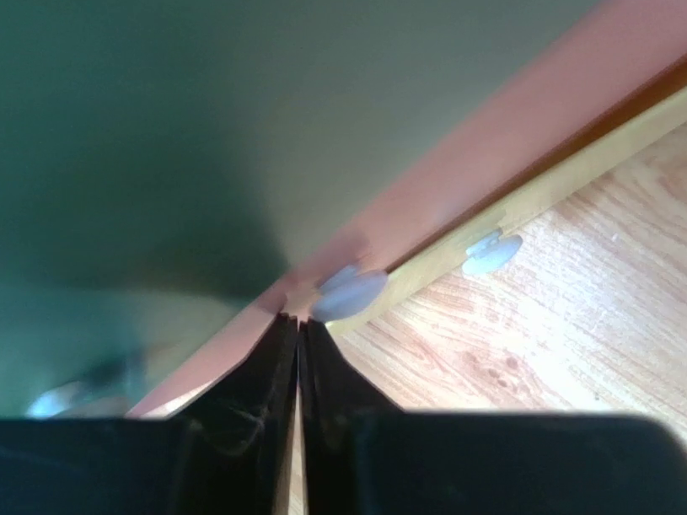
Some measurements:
**Question:** Need to know the nearer one: point (664, 372) or point (506, 302). Tell me briefly.
**Answer:** Looks like point (664, 372).

**Question:** I'd like the distance from the camera to point (614, 360). Answer in cm. Tell me briefly.
**Answer:** Around 21.0 centimetres.

**Question:** Camera-to-point (519, 346) range? Answer in cm. Tell me briefly.
**Answer:** Estimated at 23.4 centimetres.

**Question:** Need depth of point (664, 197) from the camera. Answer in cm. Tell me briefly.
**Answer:** 18.8 centimetres, roughly.

**Question:** Depth check: which is nearer the camera, point (346, 342) or point (581, 361)? Answer in a sentence.
**Answer:** That would be point (581, 361).

